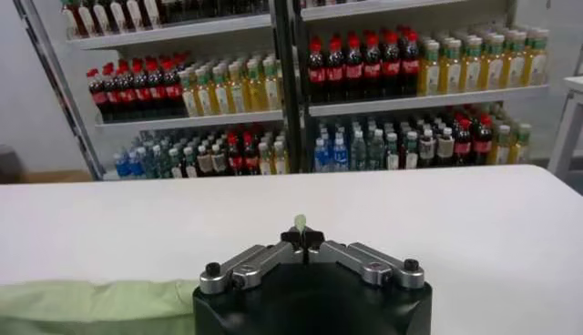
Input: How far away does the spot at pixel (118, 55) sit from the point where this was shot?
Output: 1.593 meters
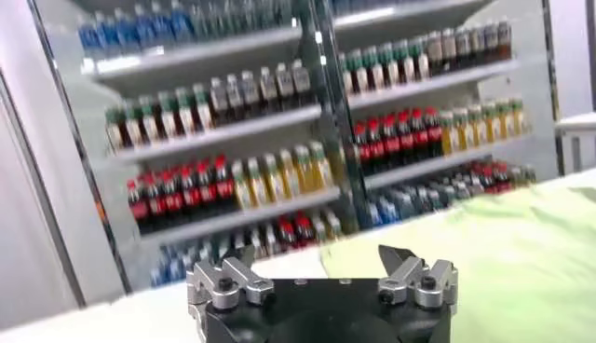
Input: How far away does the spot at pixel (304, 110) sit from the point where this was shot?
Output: 1.310 meters
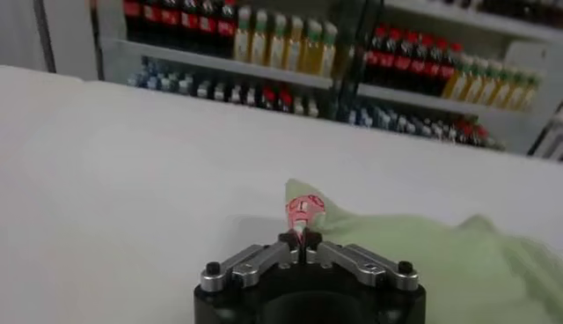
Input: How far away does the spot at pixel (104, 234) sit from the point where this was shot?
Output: 0.254 meters
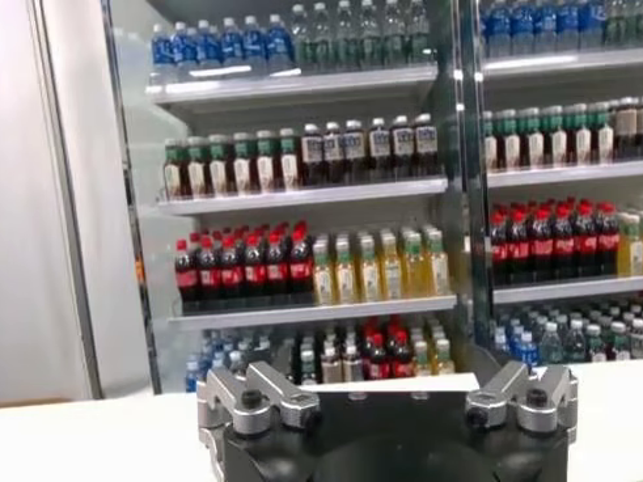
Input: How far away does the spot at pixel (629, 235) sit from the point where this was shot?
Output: 1.285 meters
